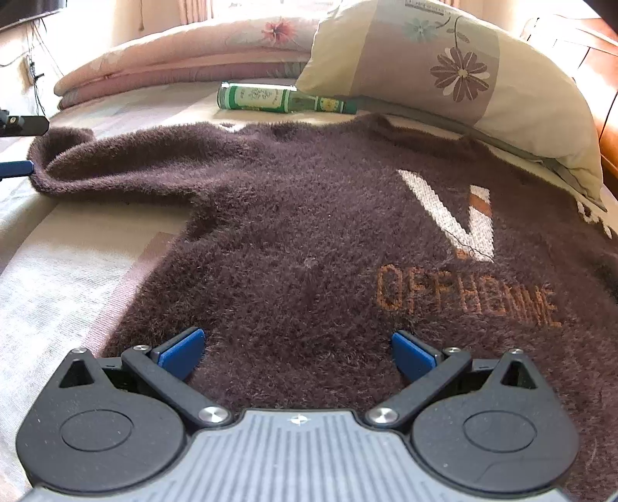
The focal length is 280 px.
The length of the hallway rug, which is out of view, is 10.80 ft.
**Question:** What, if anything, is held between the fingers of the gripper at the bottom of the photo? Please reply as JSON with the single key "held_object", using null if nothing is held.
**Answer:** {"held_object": null}

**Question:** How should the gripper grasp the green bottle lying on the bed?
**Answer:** Gently but firmly, around its body.

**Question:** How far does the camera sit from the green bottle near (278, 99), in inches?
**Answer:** 16.3 in

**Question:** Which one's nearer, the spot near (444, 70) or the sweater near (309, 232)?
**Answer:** the sweater

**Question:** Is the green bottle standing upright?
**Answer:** No, the green bottle is lying on its side.

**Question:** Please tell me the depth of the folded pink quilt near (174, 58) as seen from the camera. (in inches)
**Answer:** 24.5 in

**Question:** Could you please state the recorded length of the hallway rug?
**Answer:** 10.80 ft

